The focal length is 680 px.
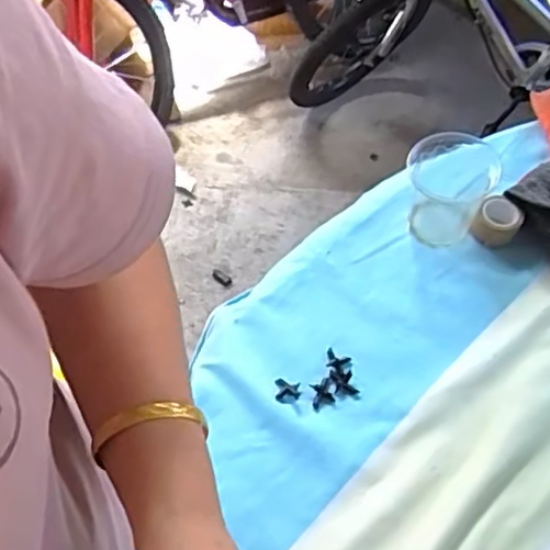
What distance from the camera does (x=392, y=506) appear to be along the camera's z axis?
0.47 m

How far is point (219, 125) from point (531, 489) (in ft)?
5.13

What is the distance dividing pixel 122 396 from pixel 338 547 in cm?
23.4

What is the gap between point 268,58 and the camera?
2105 millimetres

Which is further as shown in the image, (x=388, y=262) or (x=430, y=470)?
(x=388, y=262)

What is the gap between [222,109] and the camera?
2.02m

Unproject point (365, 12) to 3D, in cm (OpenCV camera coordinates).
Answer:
(20.4, -60.0, 163.7)

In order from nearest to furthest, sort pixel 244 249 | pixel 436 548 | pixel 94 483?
1. pixel 94 483
2. pixel 436 548
3. pixel 244 249

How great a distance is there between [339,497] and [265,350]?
132 mm

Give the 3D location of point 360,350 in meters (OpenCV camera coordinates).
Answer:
(0.068, 0.062, 0.545)

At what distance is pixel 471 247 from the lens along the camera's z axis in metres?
0.60

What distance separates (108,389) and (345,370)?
267mm

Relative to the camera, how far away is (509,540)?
464 mm

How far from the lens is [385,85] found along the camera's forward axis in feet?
6.89

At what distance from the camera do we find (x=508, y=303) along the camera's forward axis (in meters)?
0.57

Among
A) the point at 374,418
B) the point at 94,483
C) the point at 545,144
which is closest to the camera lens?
the point at 94,483

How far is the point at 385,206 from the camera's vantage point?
2.068 feet

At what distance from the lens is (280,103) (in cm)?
194.6

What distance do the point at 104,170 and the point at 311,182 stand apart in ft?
5.12

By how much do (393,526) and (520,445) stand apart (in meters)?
0.12

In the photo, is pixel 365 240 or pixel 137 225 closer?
pixel 137 225

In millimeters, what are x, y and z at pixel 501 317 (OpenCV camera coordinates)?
(183, 36, 564)
